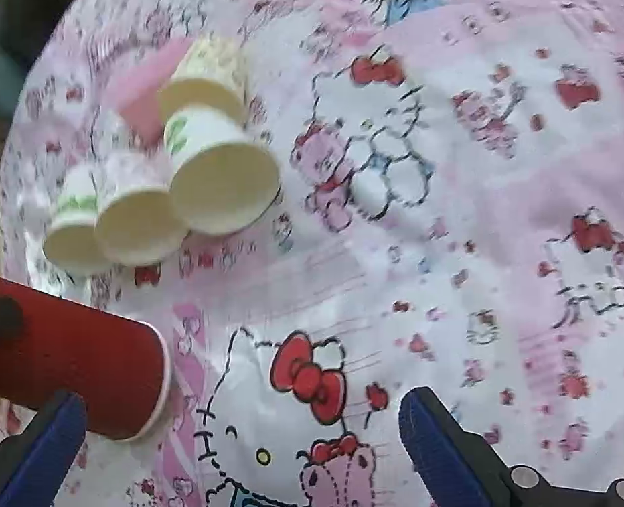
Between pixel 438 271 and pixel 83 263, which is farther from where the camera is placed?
pixel 83 263

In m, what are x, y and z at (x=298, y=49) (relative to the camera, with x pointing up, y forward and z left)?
(0.172, 0.319, 0.006)

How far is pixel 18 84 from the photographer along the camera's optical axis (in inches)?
20.03

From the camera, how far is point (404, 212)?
23.4cm

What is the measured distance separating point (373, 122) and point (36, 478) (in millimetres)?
262

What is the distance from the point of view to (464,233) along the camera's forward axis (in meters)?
0.214

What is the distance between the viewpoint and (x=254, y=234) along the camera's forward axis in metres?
0.276

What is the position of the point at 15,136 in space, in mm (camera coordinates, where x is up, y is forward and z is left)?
(178, 465, 416)

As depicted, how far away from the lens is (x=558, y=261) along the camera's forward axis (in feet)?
0.598

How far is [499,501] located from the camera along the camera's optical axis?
0.065 meters

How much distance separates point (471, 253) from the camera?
20.8 cm

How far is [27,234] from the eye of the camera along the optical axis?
416 millimetres

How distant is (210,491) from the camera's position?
208 millimetres

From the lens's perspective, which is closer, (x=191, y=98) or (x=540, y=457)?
(x=540, y=457)

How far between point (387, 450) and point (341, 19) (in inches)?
12.50

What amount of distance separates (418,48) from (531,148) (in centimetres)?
11.2

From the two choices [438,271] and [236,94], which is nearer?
[438,271]

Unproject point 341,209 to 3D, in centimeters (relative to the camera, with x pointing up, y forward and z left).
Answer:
(2.7, 25.2, -1.8)

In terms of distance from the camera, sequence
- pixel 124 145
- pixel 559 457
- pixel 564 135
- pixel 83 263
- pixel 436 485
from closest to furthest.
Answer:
1. pixel 436 485
2. pixel 559 457
3. pixel 564 135
4. pixel 83 263
5. pixel 124 145

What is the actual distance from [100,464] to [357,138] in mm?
297

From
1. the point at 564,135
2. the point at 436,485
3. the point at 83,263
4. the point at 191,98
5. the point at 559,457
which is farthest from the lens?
the point at 83,263

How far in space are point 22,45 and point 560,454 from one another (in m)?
0.832

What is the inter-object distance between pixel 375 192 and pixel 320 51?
0.473ft
